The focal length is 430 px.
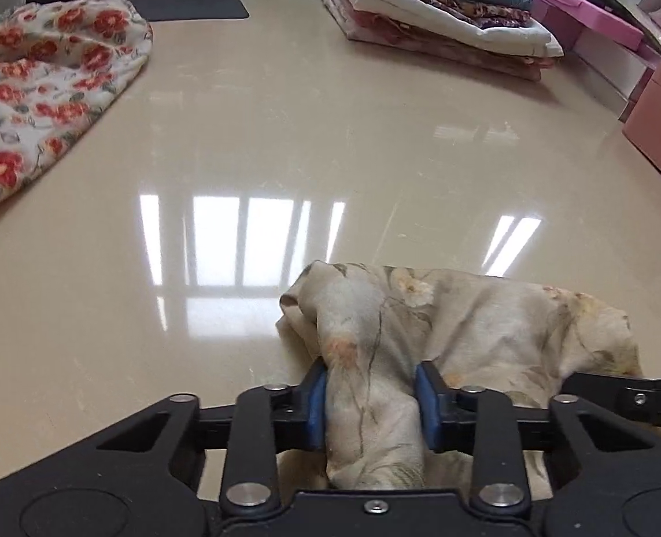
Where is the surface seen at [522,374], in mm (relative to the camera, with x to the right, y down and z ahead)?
(72, 41, 149)

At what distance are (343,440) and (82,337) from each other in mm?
115

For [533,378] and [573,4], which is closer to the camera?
[533,378]

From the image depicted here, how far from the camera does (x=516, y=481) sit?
5.8cm

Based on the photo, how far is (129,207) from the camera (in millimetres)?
207

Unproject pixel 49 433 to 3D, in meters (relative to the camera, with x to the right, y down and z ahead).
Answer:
(-0.106, 0.060, 0.127)

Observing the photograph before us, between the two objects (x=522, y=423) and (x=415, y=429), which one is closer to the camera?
(x=522, y=423)

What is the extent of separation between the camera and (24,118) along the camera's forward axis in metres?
0.21

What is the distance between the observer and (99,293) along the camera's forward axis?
17.0 centimetres

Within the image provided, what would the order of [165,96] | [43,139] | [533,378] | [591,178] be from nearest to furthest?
[533,378]
[43,139]
[165,96]
[591,178]

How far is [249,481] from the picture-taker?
6.3 cm

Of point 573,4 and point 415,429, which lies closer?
point 415,429

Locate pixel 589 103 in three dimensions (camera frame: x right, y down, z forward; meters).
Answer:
(0.374, -0.246, 0.517)

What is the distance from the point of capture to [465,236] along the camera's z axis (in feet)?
0.81

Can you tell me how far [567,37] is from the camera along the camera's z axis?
1.929 ft

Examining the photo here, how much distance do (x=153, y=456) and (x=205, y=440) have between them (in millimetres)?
24

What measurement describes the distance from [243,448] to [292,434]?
0.075 feet

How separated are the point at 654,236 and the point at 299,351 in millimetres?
341

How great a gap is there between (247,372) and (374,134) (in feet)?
0.66

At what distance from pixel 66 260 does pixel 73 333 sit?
4.1 centimetres

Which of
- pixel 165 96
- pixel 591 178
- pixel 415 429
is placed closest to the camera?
pixel 415 429

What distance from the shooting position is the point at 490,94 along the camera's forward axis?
411 millimetres

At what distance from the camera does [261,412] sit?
0.09 metres
